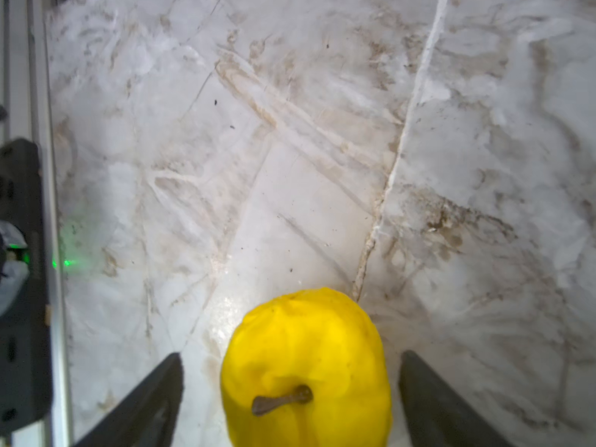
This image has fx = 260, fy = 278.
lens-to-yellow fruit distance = 8 centimetres.
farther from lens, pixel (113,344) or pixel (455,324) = Pixel (113,344).
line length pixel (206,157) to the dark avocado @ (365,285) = No dark avocado in this image.
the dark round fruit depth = Can't see any dark round fruit.
